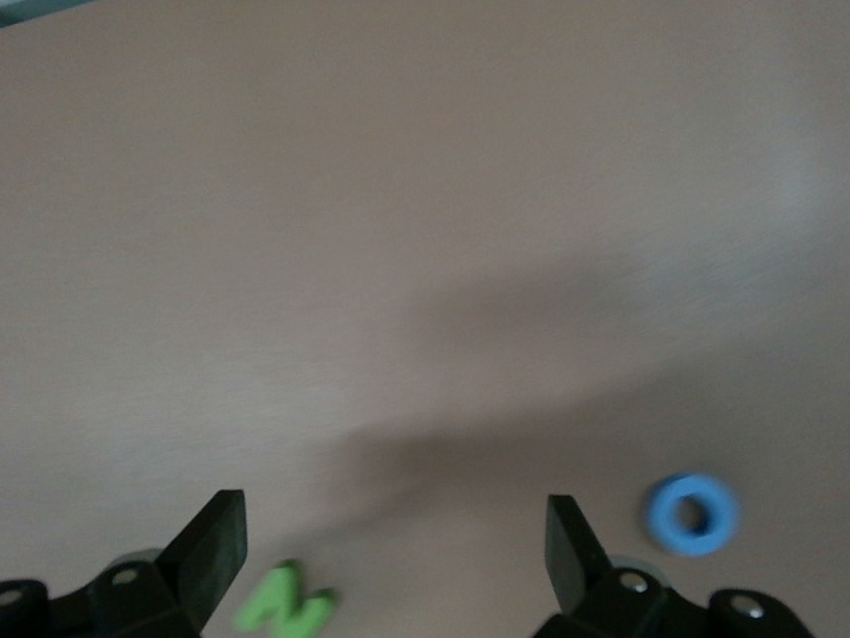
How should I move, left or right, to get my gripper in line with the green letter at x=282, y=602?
Left, judging by the image.
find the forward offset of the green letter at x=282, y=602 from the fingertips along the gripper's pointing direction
About 0.055 metres along the axis.
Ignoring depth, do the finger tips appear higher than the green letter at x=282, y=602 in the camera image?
Yes.
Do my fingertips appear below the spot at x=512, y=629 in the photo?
No.
